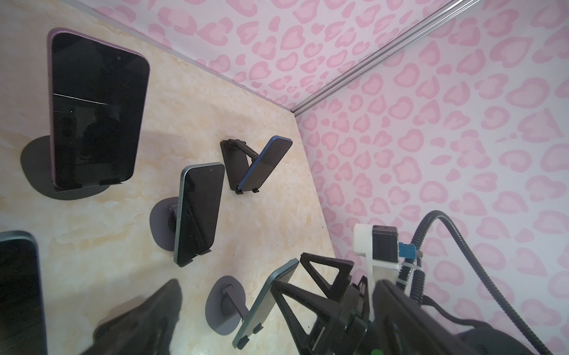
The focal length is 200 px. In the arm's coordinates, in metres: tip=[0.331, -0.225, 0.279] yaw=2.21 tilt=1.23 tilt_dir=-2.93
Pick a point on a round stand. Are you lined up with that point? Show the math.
Round stand: at (42, 182)
Spot straight below the gripper: (104, 305)
Error right in the image ≈ -0.104 m
Error up in the image ≈ 0.113 m
Image right, in the arm's axes = (cos(yaw), sin(yaw)) = (cos(2.21), sin(2.21)) = (-0.597, 0.803)
Image up, in the arm's axes = (-sin(yaw), cos(yaw)) = (-0.803, -0.597)
Move = error right × image right + error up × image up = -0.104 × (-0.597, 0.803) + 0.113 × (-0.803, -0.597) = (-0.029, -0.151) m
New position = tip + move = (0.331, -0.225) + (-0.029, -0.151) = (0.302, -0.376) m
Distance to move = √((-0.029)² + (-0.151)²) = 0.154 m
Lined up (within 0.02 m)? 0.154 ≥ 0.02, so no
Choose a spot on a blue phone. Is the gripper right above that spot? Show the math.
Blue phone: at (277, 147)
Spot straight below the gripper: (104, 305)
Error right in the image ≈ 0.157 m
Error up in the image ≈ 0.256 m
Image right, in the arm's axes = (cos(yaw), sin(yaw)) = (cos(2.21), sin(2.21)) = (-0.597, 0.803)
Image up, in the arm's axes = (-sin(yaw), cos(yaw)) = (-0.803, -0.597)
Move = error right × image right + error up × image up = 0.157 × (-0.597, 0.803) + 0.256 × (-0.803, -0.597) = (-0.299, -0.027) m
New position = tip + move = (0.331, -0.225) + (-0.299, -0.027) = (0.032, -0.252) m
Distance to move = √((-0.299)² + (-0.027)²) = 0.300 m
Lined up (within 0.02 m)? 0.300 ≥ 0.02, so no
